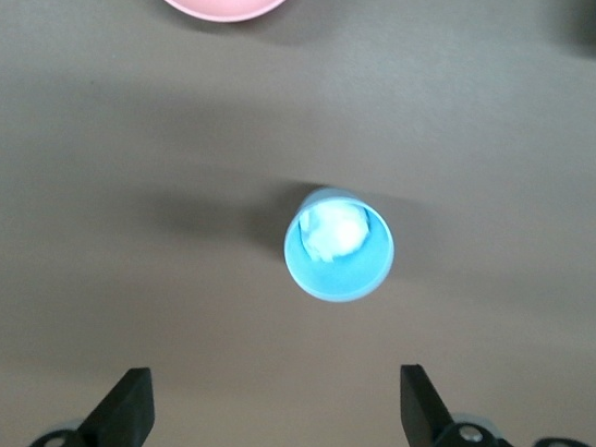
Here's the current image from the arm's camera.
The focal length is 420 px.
Query: Estimate depth: pixel column 78, row 383.
Result: Its depth is about 0.436 m.
Query: Depth estimate for pixel column 13, row 130, please.
Result: 0.358 m from the camera.
Query: I want to know how far pixel column 416, row 157 is from the camera.
Result: 0.352 m from the camera.
Query: Pixel column 490, row 424 vs pixel column 449, row 28: how much deeper into the scene is the first?
Result: Pixel column 490, row 424 is farther by 0.114 m.
